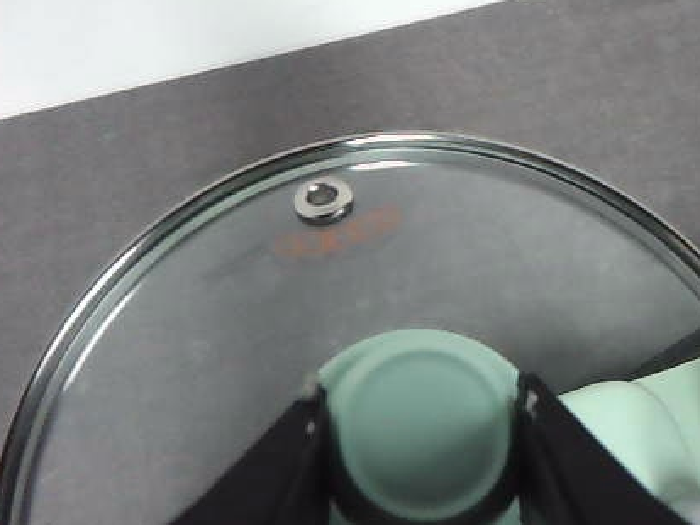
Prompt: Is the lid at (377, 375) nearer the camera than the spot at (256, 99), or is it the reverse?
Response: the lid at (377, 375)

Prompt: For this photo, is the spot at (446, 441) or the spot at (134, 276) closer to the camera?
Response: the spot at (446, 441)

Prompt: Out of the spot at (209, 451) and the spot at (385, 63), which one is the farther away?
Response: the spot at (385, 63)

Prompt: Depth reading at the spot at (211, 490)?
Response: 9.1 centimeters

